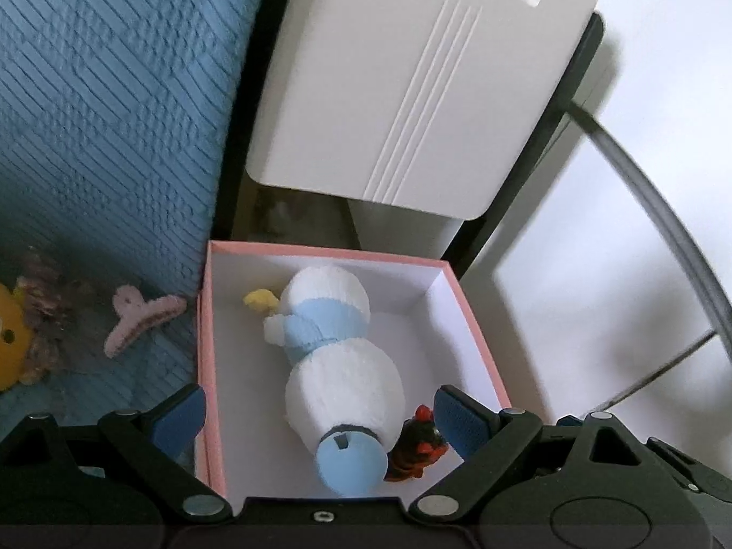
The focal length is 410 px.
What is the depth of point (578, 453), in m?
0.071
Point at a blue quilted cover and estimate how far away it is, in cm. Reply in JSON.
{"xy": [81, 81], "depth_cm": 28.1}
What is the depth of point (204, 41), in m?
0.278
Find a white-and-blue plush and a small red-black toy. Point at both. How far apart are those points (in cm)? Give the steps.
White-and-blue plush: pixel (344, 388), depth: about 38.4 cm
Small red-black toy: pixel (421, 444), depth: about 40.4 cm
Offset in the image plane: about 10.7 cm
Depth offset = 40.4 - 38.4 = 2.0 cm
Total distance = sqrt(offset in the image plane^2 + depth offset^2) = sqrt(10.7^2 + 2.0^2) = 10.9 cm
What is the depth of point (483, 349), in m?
0.481
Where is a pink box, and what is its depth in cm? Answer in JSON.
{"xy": [424, 323], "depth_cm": 59.0}
